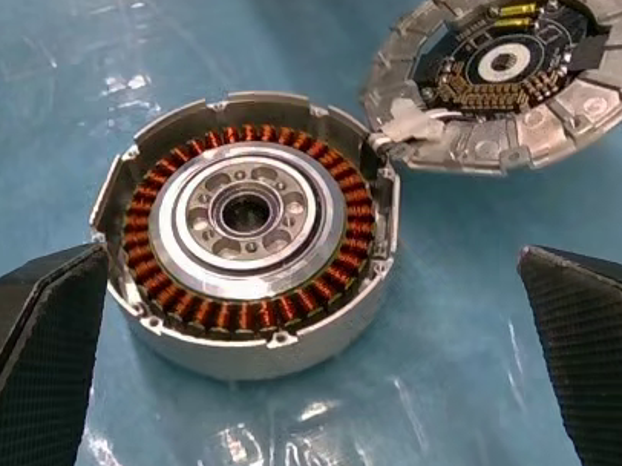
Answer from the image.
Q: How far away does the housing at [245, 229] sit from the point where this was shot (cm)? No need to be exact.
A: about 19 centimeters
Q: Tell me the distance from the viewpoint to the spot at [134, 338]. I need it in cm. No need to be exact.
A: about 19 centimeters
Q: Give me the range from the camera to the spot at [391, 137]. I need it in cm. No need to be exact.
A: about 19 centimeters
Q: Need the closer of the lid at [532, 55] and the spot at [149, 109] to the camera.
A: the lid at [532, 55]
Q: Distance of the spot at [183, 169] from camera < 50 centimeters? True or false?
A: true
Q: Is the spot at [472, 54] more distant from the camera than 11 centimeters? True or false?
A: true
